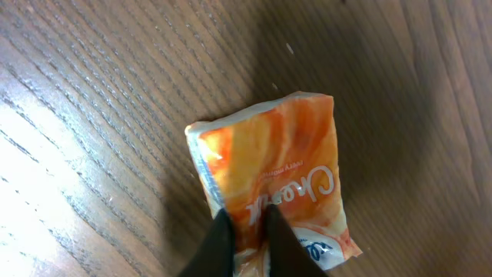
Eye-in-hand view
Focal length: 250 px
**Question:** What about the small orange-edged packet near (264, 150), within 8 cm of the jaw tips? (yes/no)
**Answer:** Yes.

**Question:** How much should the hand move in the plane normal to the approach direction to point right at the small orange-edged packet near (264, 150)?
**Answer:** Right: 0.7 cm / up: 3.0 cm.

